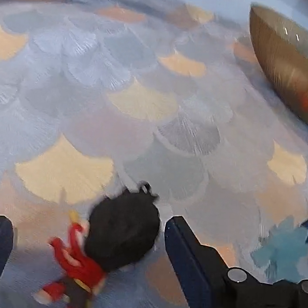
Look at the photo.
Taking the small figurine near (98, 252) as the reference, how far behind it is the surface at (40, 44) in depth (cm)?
10.0 cm
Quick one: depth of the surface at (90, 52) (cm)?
21.6 cm
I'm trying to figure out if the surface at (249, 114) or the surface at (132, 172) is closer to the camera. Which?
the surface at (132, 172)
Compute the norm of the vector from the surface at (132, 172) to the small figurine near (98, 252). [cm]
6.8 cm
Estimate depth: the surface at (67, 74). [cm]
19.9 cm
